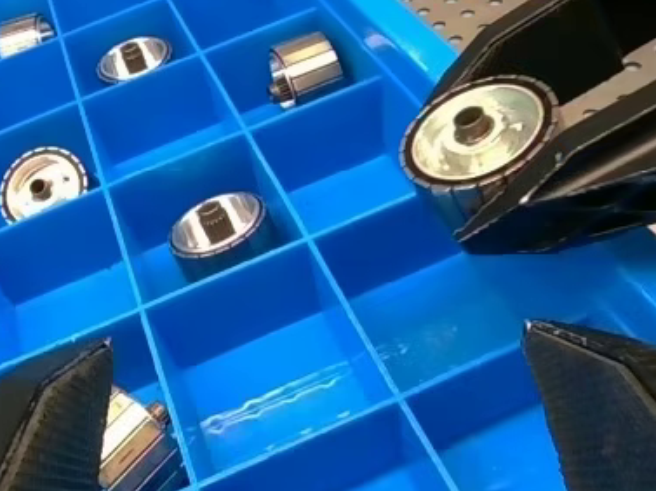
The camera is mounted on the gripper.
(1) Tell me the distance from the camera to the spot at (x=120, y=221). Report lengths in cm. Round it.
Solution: 22 cm
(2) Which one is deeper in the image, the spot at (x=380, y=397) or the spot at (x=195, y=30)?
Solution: the spot at (x=195, y=30)
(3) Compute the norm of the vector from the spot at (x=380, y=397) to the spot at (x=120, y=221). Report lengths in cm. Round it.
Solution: 10 cm
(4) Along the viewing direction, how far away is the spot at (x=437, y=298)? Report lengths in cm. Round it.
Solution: 22 cm
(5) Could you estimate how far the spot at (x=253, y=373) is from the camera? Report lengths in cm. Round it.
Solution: 21 cm
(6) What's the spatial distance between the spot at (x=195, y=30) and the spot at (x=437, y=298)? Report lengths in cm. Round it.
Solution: 17 cm
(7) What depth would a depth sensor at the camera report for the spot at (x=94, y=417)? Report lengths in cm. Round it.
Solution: 9 cm
